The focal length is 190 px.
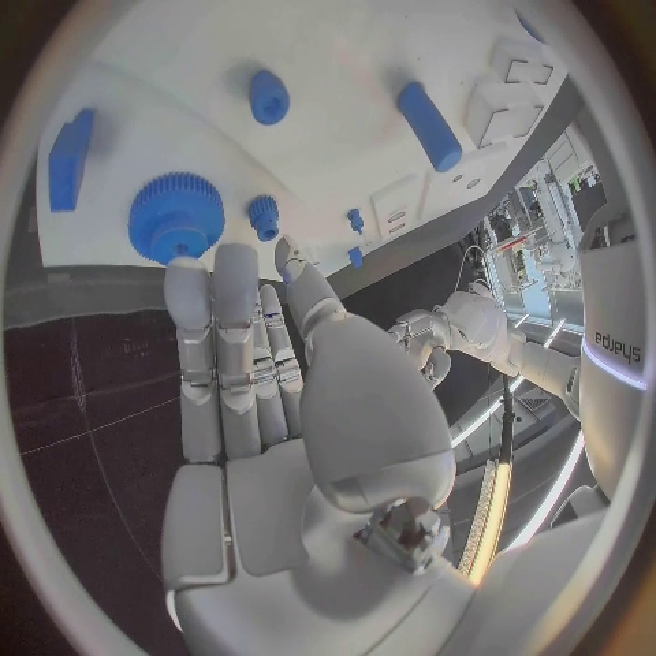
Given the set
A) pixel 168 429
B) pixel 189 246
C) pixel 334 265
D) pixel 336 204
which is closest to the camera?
pixel 189 246

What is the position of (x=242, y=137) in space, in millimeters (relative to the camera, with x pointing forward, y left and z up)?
(66, 38, 74)

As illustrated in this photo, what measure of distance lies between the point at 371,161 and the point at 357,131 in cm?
3.8

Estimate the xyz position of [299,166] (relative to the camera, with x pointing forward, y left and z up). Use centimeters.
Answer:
(10.0, 1.3, 8.2)

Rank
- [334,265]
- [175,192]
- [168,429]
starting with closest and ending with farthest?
[175,192], [334,265], [168,429]

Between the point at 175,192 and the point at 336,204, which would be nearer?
the point at 175,192

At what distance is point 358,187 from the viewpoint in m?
0.15

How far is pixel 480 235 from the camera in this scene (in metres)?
0.55

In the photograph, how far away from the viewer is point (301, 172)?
0.11m

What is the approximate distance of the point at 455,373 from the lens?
3.900ft

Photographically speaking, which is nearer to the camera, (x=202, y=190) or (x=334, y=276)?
(x=202, y=190)

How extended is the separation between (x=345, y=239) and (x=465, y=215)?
1.036 feet

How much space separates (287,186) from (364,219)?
0.424 ft

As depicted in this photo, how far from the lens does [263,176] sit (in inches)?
4.00

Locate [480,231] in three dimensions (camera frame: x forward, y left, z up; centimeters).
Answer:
(54.9, -64.9, 31.5)

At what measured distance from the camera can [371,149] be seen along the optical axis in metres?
0.11

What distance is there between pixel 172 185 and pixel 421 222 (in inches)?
13.16

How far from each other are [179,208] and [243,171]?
1.64 inches

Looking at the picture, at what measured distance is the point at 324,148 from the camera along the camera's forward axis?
93mm

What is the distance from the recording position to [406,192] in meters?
0.17

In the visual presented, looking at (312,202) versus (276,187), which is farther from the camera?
(312,202)

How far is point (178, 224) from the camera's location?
0.08 metres

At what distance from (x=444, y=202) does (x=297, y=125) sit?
0.845 ft
